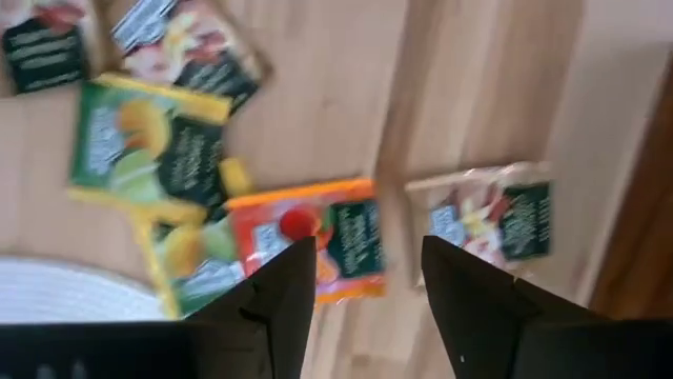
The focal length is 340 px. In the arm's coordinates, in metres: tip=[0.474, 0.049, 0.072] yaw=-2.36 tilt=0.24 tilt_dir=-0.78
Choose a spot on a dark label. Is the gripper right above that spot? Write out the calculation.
Dark label: at (353, 247)
Spot straight below the gripper: (364, 208)
Gap right in the picture ~ -0.005 m
Gap up in the picture ~ -0.022 m
Picture right, in the arm's axes = (cos(yaw), sin(yaw)) = (cos(-2.36), sin(-2.36)) = (-0.710, -0.704)
Picture up, in the arm's axes = (-sin(yaw), cos(yaw)) = (0.704, -0.710)
Move = gap right * picture right + gap up * picture up = -0.005 * (-0.710, -0.704) + (-0.022) * (0.704, -0.710) = (-0.012, 0.019) m
Goal = tip + move = (0.474, 0.049) + (-0.012, 0.019) = (0.462, 0.068) m
Length of the move = sqrt((-0.012)**2 + 0.019**2) = 0.022 m
Lined up (within 0.02 m)? 0.022 >= 0.02, so no
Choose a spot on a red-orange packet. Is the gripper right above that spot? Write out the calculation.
Red-orange packet: at (328, 211)
Spot straight below the gripper: (364, 208)
Gap right in the picture ~ -0.018 m
Gap up in the picture ~ -0.001 m
Picture right, in the arm's axes = (cos(yaw), sin(yaw)) = (cos(-2.36), sin(-2.36)) = (-0.710, -0.704)
Picture up, in the arm's axes = (-sin(yaw), cos(yaw)) = (0.704, -0.710)
Move = gap right * picture right + gap up * picture up = -0.018 * (-0.710, -0.704) + (-0.001) * (0.704, -0.710) = (0.012, 0.013) m
Goal = tip + move = (0.474, 0.049) + (0.012, 0.013) = (0.486, 0.062) m
Length of the move = sqrt(0.012**2 + 0.013**2) = 0.018 m
Lined up (within 0.02 m)? 0.018 < 0.02, so yes
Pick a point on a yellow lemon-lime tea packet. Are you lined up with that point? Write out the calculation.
Yellow lemon-lime tea packet: at (148, 138)
Spot straight below the gripper: (364, 208)
Gap right in the picture ~ -0.106 m
Gap up in the picture ~ 0.035 m
Picture right, in the arm's axes = (cos(yaw), sin(yaw)) = (cos(-2.36), sin(-2.36)) = (-0.710, -0.704)
Picture up, in the arm's axes = (-sin(yaw), cos(yaw)) = (0.704, -0.710)
Move = gap right * picture right + gap up * picture up = -0.106 * (-0.710, -0.704) + 0.035 * (0.704, -0.710) = (0.100, 0.050) m
Goal = tip + move = (0.474, 0.049) + (0.100, 0.050) = (0.574, 0.099) m
Length of the move = sqrt(0.100**2 + 0.050**2) = 0.112 m
Lined up (within 0.02 m)? 0.112 >= 0.02, so no
